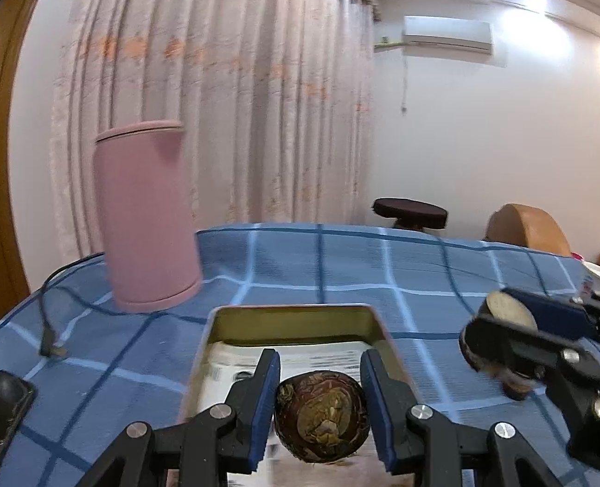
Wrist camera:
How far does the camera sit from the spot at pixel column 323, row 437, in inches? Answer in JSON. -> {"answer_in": 3.2}
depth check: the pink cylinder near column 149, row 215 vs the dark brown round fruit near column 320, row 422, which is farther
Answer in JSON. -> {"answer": "pink cylinder"}
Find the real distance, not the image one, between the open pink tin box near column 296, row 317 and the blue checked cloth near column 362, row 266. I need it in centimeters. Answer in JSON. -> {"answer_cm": 19.1}
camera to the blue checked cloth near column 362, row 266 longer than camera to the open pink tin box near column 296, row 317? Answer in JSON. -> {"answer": true}
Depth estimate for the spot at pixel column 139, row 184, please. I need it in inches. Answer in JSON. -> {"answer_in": 11.1}
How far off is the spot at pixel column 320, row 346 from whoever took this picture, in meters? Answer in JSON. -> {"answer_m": 0.264}
